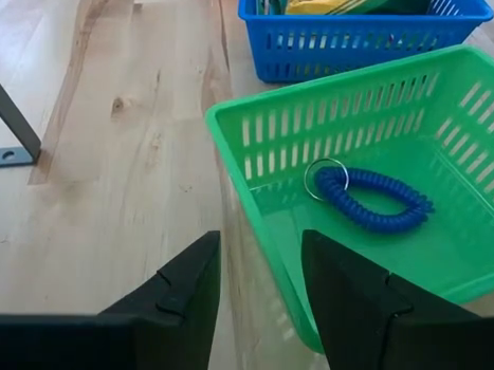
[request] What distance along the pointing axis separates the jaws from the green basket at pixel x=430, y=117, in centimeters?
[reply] 10.5
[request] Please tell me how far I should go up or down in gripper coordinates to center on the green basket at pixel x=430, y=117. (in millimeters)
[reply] 23 up
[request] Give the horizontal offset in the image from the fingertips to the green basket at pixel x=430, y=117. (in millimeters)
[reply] 106 to the right
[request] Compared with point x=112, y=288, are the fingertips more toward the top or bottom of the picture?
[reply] top
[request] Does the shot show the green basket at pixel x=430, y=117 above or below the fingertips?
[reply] above
